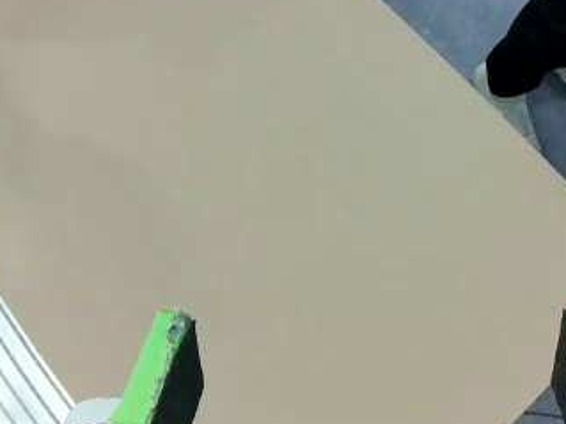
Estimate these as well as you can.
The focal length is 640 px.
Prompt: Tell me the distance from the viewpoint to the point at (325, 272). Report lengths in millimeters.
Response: Around 706 mm

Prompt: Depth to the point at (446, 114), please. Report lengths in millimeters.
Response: Around 736 mm

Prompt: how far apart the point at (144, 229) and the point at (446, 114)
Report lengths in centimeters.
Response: Around 37.8 cm

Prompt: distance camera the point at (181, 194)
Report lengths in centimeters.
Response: Around 73.7 cm

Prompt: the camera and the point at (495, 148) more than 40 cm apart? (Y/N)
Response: Y

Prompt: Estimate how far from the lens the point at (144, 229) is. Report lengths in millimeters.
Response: Around 732 mm

